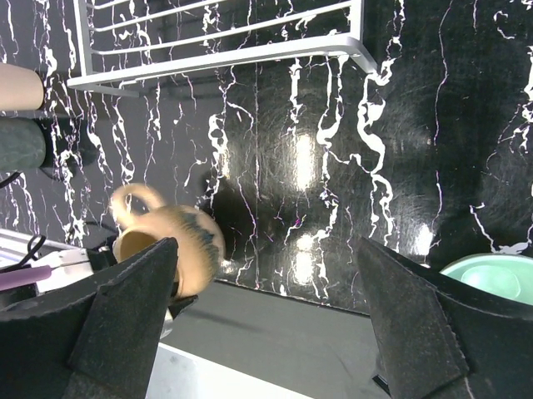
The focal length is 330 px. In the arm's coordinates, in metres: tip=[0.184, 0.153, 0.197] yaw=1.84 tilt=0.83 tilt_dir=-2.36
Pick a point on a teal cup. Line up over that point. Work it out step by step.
Teal cup: at (491, 278)
Going straight down, the gripper lands at: (361, 193)
Gap right in the image ≈ 0.111 m
Gap up in the image ≈ -0.065 m
Image right, in the arm's axes = (cos(yaw), sin(yaw)) = (cos(1.84), sin(1.84)) = (-0.266, 0.964)
Image up, in the arm's axes = (-sin(yaw), cos(yaw)) = (-0.964, -0.266)
Move = gap right * image right + gap up * image up = 0.111 * (-0.266, 0.964) + (-0.065) * (-0.964, -0.266) = (0.033, 0.124) m
Target = tip + move = (0.184, 0.153) + (0.033, 0.124) = (0.217, 0.277) m
Distance to move = sqrt(0.033^2 + 0.124^2) = 0.128 m
Lined up before moving (within 0.02 m)? 0.128 >= 0.02, so no
